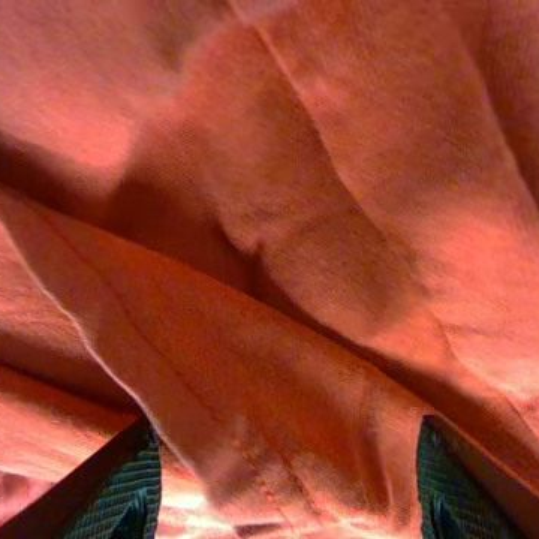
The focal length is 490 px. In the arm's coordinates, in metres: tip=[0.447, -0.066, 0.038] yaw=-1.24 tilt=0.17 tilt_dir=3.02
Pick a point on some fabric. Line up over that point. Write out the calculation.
Fabric: at (268, 223)
Where the gripper would land: (294, 377)
Offset right in the image ~ -0.008 m
Offset up in the image ~ 0.030 m
Image right, in the arm's axes = (cos(yaw), sin(yaw)) = (cos(-1.24), sin(-1.24)) = (0.325, -0.946)
Image up, in the arm's axes = (-sin(yaw), cos(yaw)) = (0.946, 0.325)
Move = offset right * image right + offset up * image up = -0.008 * (0.325, -0.946) + 0.030 * (0.946, 0.325) = (0.026, 0.017) m
Goal = tip + move = (0.447, -0.066) + (0.026, 0.017) = (0.473, -0.049) m
Distance to move = sqrt(0.026**2 + 0.017**2) = 0.031 m
Lined up before moving (within 0.02 m)? 0.031 >= 0.02, so no
